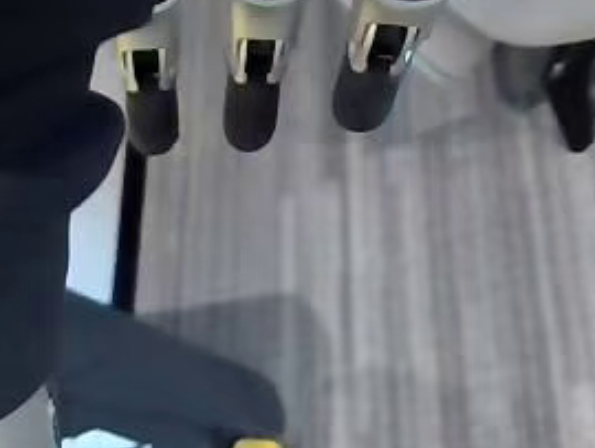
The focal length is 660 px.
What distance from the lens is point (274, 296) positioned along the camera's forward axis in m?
0.869

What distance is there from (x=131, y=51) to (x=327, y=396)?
681 mm

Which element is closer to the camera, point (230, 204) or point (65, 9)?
point (65, 9)

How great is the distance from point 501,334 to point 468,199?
0.499 feet

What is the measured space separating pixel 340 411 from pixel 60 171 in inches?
28.85

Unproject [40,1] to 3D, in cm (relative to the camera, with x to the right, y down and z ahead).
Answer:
(-1.8, -1.6, 4.6)

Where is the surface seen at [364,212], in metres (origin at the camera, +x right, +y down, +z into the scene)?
(0.077, -0.012, 0.837)

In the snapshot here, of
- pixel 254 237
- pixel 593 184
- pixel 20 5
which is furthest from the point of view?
pixel 254 237

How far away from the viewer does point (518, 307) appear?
2.268 feet

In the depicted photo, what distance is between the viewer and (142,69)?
15.7 cm

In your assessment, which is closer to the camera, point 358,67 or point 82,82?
point 82,82

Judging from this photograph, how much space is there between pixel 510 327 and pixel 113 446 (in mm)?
393

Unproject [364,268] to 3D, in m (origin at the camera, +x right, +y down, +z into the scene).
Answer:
(0.075, 0.052, 0.807)

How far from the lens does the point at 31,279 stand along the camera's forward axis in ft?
0.190

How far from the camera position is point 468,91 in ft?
2.677

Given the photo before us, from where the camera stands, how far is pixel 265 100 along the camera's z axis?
18.7cm

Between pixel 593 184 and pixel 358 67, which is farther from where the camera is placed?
pixel 593 184

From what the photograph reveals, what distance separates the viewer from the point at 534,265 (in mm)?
701

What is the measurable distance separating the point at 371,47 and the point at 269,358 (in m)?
0.717

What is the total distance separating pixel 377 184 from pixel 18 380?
793mm

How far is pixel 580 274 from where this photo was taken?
0.674 metres

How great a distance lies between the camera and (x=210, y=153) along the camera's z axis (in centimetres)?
105.3

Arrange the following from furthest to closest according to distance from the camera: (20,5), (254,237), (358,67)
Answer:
(254,237), (358,67), (20,5)
